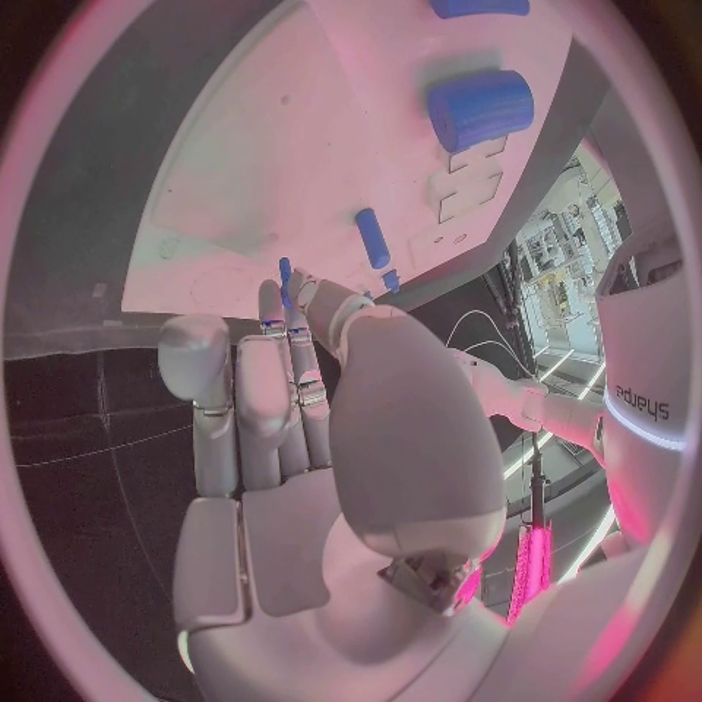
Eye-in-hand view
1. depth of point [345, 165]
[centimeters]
10.5
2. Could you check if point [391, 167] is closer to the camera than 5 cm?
No
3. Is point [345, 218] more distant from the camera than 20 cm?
No
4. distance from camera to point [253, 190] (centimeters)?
9.5
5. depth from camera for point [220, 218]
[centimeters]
9.9
